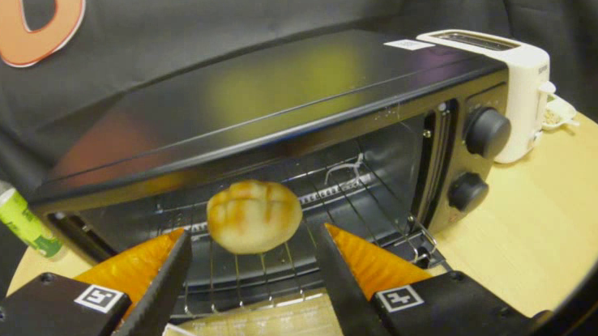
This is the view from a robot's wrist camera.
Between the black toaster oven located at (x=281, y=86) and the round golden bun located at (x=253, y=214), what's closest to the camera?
black toaster oven
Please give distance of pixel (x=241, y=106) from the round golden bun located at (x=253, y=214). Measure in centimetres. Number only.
9.1
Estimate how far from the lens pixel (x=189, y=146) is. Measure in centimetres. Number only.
11.4
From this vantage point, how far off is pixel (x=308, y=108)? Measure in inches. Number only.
4.9
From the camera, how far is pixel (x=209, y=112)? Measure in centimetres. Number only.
14.7
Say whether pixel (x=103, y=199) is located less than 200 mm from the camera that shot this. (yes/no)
Yes.
